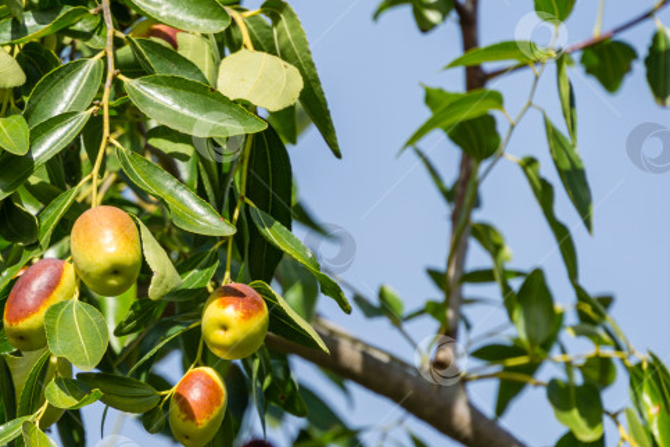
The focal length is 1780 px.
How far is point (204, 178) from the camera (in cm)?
59.7
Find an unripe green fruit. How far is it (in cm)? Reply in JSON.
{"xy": [106, 250], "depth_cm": 51.8}
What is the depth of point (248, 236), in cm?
59.6
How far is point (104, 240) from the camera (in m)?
0.520
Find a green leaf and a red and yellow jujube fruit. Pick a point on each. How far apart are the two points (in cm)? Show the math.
Green leaf: pixel (190, 107), depth ≈ 55.6 cm
Red and yellow jujube fruit: pixel (36, 301), depth ≈ 52.7 cm
Gap in the image plane ≈ 7.7 cm
Depth gap = 55.6 - 52.7 = 2.9 cm
Total distance = √(gap in the image plane² + depth gap²) = √(7.7² + 2.9²) = 8.2 cm
